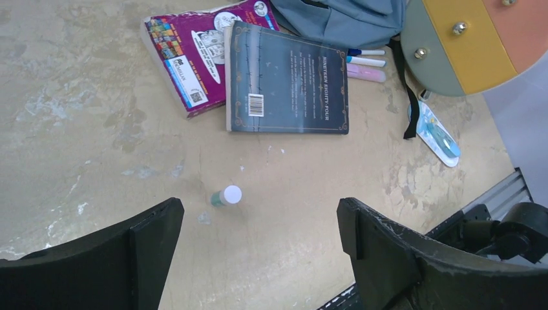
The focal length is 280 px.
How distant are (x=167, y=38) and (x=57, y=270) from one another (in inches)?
13.92

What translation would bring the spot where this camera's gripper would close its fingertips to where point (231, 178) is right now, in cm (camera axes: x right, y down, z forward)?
(-5.7, 0.4, 23.4)

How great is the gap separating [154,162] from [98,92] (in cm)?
10.7

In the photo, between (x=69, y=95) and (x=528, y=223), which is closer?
(x=69, y=95)

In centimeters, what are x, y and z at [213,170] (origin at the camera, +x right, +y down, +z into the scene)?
(-8.7, 1.7, 37.4)

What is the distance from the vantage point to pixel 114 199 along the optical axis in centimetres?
31.7

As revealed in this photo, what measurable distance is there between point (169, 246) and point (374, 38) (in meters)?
0.530

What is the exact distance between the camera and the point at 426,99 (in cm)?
60.5

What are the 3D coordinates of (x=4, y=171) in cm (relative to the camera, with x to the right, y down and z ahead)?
(-28.0, 1.4, 28.2)

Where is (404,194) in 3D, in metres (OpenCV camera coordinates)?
(0.236, 0.069, 0.516)

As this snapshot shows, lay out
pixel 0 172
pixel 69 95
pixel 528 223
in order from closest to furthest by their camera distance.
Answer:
1. pixel 0 172
2. pixel 69 95
3. pixel 528 223

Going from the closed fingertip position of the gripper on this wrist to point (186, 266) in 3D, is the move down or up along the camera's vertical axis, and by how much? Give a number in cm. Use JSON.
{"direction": "down", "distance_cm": 10.6}

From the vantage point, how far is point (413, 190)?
1.734ft

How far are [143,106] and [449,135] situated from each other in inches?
23.86

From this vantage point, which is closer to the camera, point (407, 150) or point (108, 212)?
point (108, 212)

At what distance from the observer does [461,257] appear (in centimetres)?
7.4

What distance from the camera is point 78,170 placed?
1.012 feet

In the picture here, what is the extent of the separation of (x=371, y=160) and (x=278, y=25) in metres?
0.286

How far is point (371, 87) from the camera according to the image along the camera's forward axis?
1.773 feet

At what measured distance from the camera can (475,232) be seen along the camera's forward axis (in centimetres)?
50.7

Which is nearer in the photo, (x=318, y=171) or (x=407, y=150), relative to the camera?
(x=318, y=171)

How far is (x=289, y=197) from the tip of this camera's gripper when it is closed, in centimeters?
26.9

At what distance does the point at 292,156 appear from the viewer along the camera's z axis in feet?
1.414

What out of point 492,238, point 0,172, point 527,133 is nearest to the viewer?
point 0,172

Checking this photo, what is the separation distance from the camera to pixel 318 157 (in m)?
0.451

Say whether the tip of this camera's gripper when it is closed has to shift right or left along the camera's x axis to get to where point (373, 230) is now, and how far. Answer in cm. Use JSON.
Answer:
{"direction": "right", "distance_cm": 4.4}

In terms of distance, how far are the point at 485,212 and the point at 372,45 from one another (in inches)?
17.04
